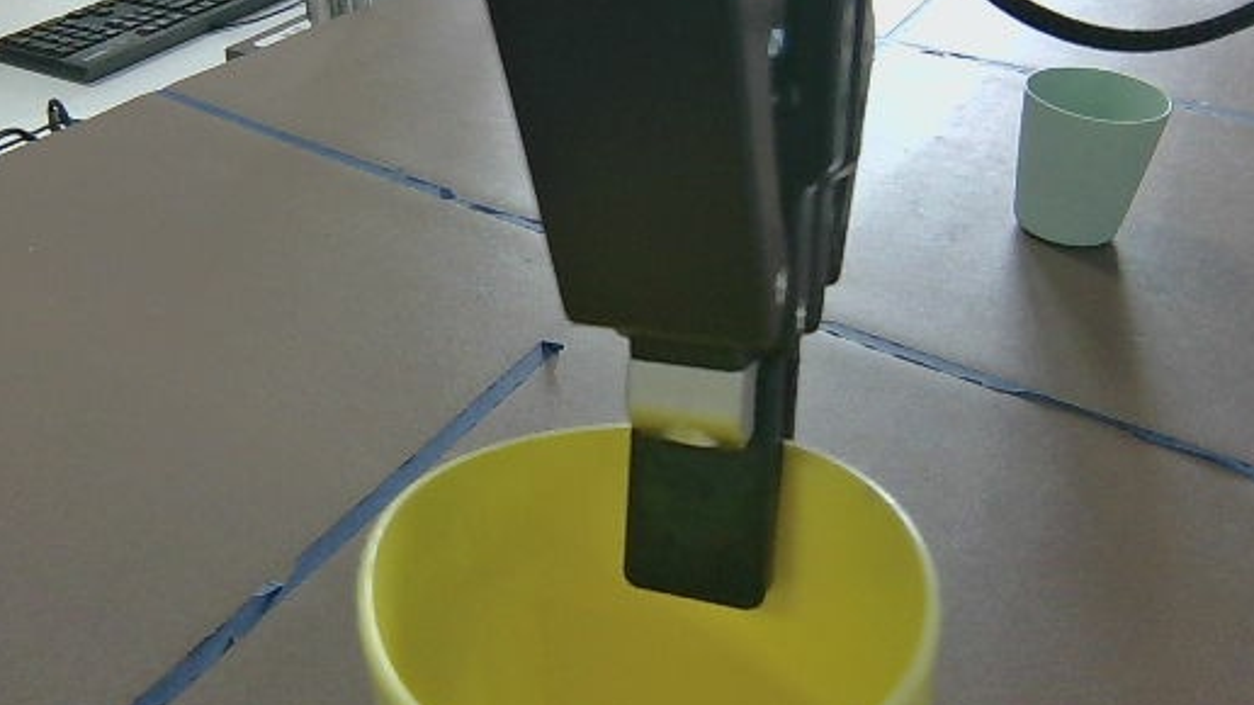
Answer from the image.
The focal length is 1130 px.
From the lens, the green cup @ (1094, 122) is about 58.7 centimetres away.
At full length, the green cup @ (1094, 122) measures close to 10.0 centimetres.
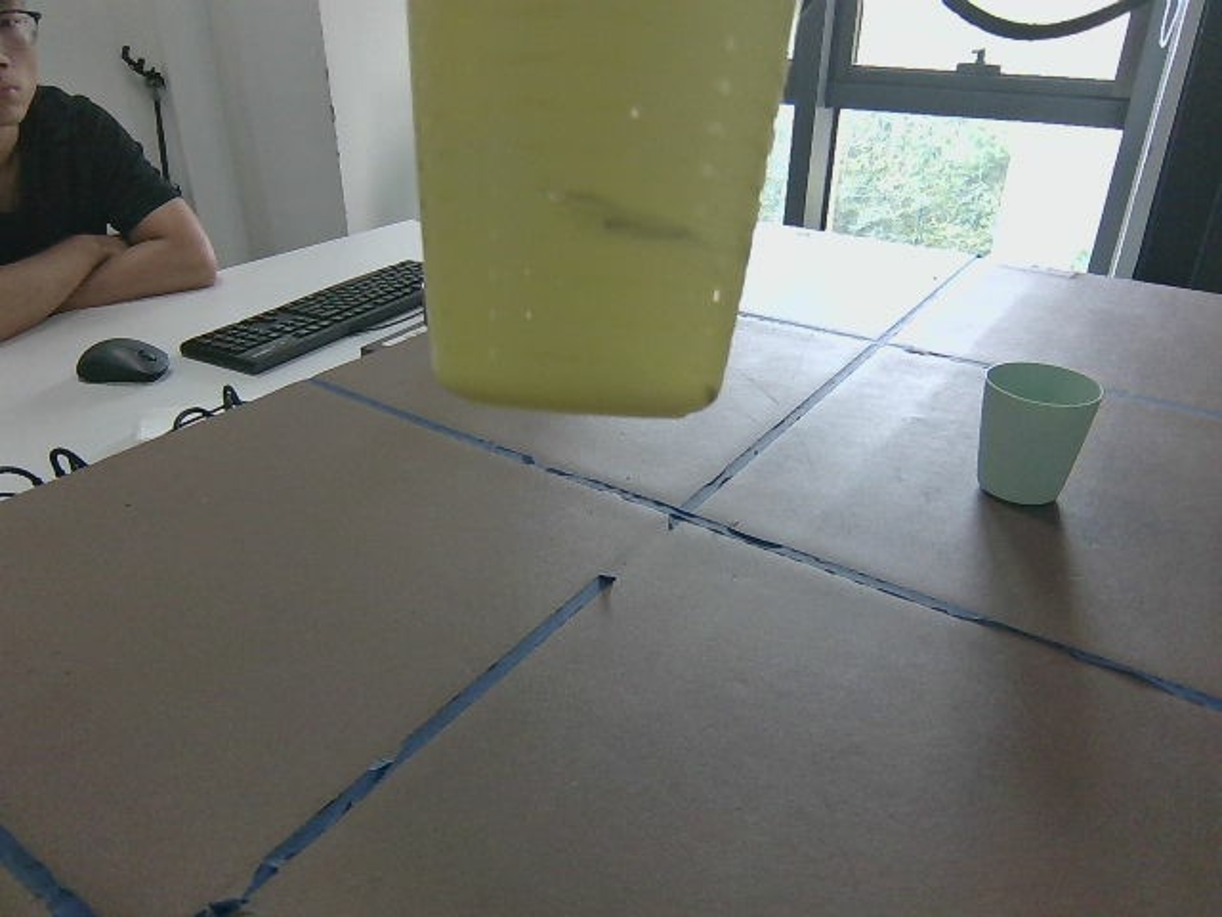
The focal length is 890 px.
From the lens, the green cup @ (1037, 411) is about 58.5 centimetres away.
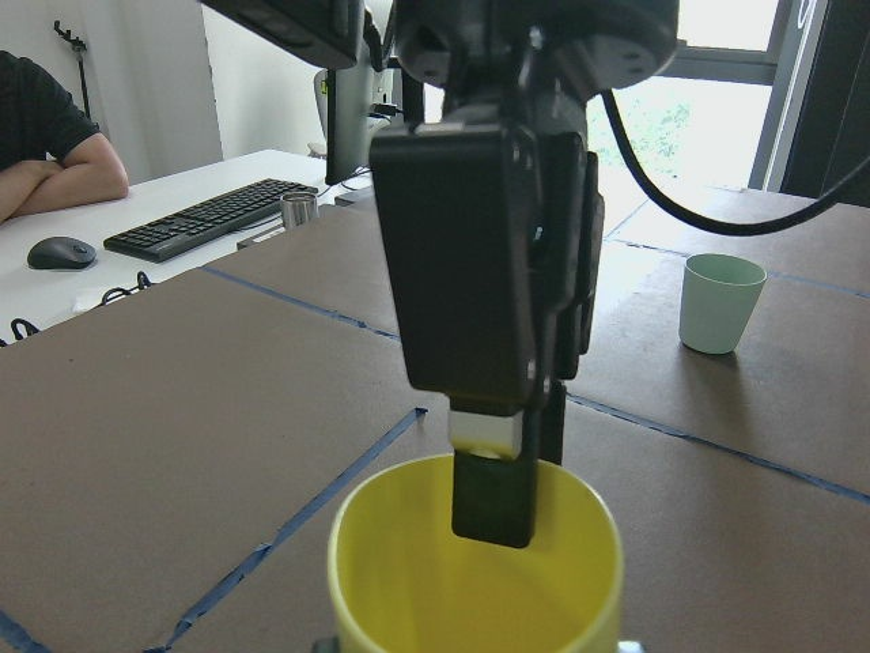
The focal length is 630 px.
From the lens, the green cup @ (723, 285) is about 59.0 centimetres away.
